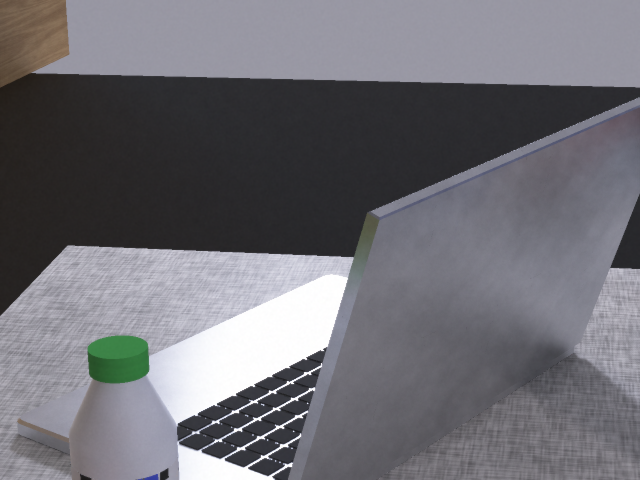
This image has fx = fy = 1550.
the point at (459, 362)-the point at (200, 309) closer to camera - The point at (459, 362)
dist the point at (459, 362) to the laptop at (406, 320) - 108 millimetres
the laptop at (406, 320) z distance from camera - 861 millimetres
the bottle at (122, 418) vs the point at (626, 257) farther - The point at (626, 257)
